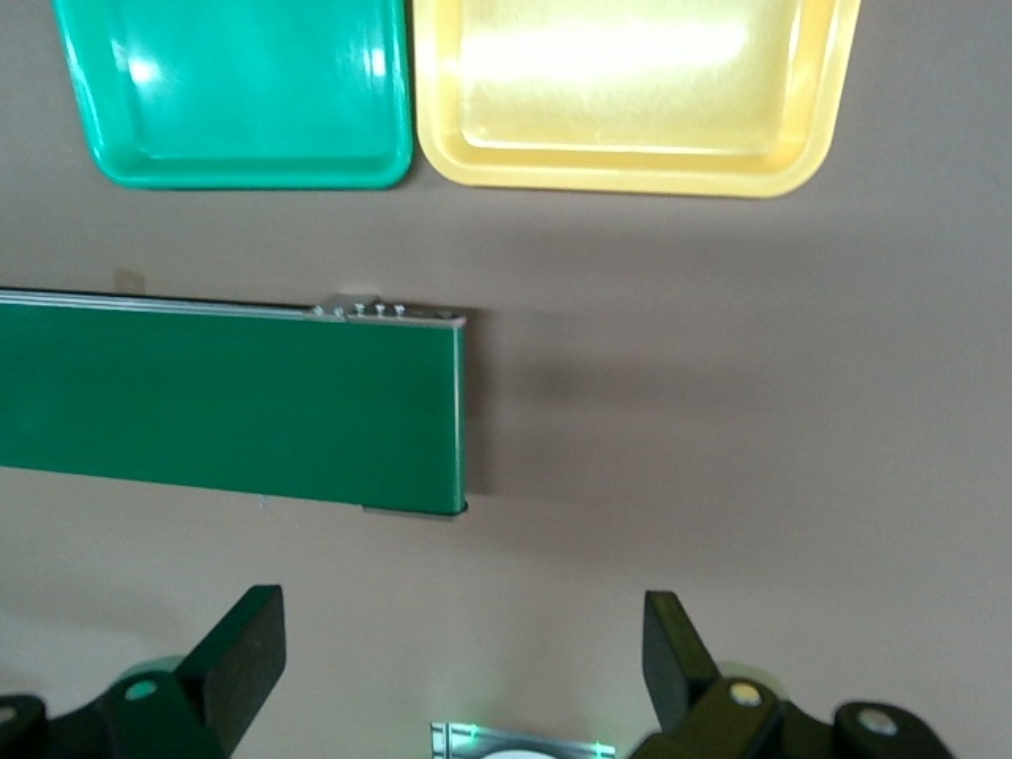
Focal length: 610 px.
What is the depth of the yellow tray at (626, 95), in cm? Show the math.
Physical size: about 26.5 cm
Edge pixels: (418, 98), (838, 98)
Size in the image = 838 - 418 = 420 px
Depth = focal length * physical size / size in the image = 610 * 26.5 / 420 = 38.5 cm
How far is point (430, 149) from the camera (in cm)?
41.8
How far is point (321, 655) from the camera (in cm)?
65.0
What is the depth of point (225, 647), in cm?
12.0
